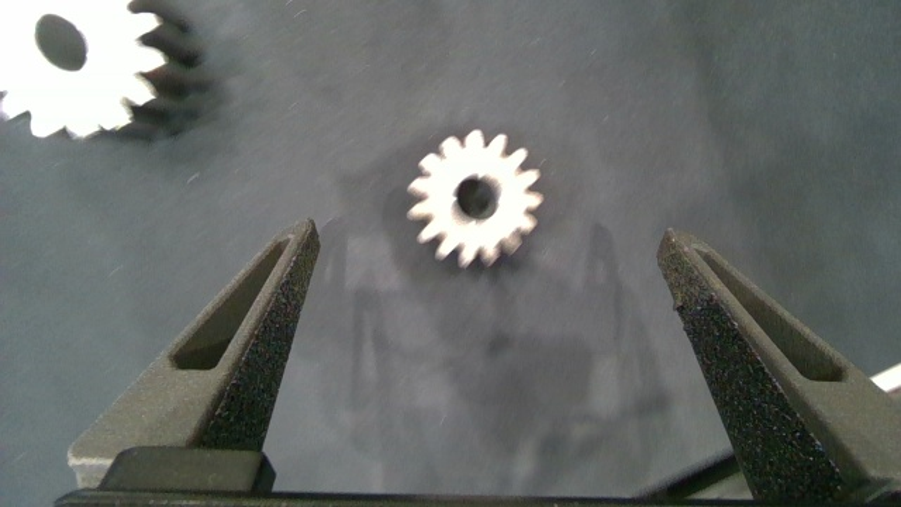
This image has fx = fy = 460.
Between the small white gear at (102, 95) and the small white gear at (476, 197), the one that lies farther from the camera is the small white gear at (476, 197).
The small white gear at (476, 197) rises 0.9 inches from the table.
